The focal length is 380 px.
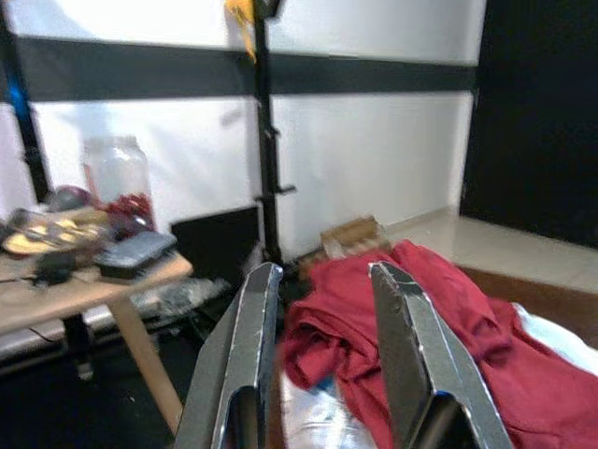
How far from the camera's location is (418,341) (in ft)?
0.246

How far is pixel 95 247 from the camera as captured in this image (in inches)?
31.07

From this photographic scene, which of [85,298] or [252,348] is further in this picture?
[85,298]

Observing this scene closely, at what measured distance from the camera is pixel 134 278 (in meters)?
0.715

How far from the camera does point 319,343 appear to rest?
1.103 ft

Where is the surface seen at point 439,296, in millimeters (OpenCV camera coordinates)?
(129, 68, 357)

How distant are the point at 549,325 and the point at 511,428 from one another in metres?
0.165

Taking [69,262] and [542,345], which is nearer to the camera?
[542,345]

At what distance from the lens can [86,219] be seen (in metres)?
0.773

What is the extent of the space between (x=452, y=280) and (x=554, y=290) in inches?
16.37

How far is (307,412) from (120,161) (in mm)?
691

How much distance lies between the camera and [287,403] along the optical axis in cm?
32.5

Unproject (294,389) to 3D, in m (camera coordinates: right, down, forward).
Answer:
(-0.006, 0.139, 0.319)

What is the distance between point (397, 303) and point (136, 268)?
0.704 metres

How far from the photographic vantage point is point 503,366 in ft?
1.048

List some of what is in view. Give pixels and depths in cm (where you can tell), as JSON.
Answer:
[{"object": "black rack pole", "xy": [266, 139]}, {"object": "low side table", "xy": [82, 284], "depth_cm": 71.3}]

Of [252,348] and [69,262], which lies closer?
[252,348]

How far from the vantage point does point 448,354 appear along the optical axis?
0.237 ft
